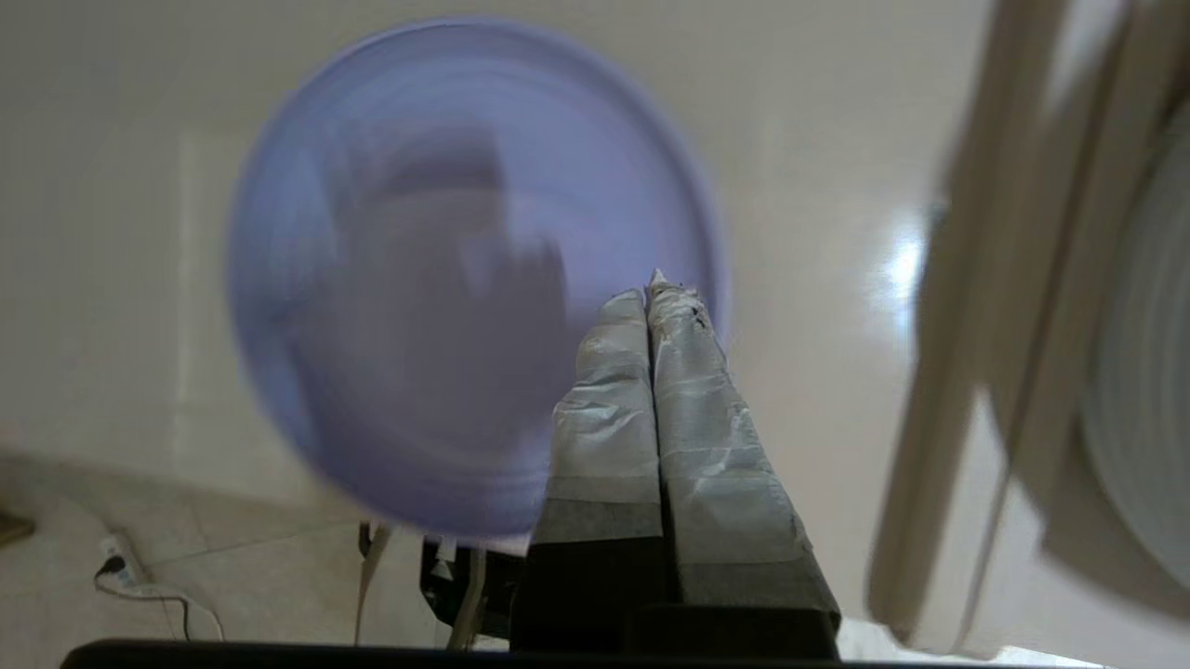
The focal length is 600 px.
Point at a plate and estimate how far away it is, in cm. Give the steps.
Position in the image: (466, 279)
Opposite edges: (294, 444), (627, 81)
Span in the image = sqrt((627 - 294)^2 + (444 - 81)^2) = 493 px
Real span ≈ 19.9 cm
Depth = focal length * real span / span in the image = 600 * 19.9 / 493 = 24.2 cm
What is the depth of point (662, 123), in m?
0.220
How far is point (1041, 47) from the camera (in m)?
0.185
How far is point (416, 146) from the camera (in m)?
0.236
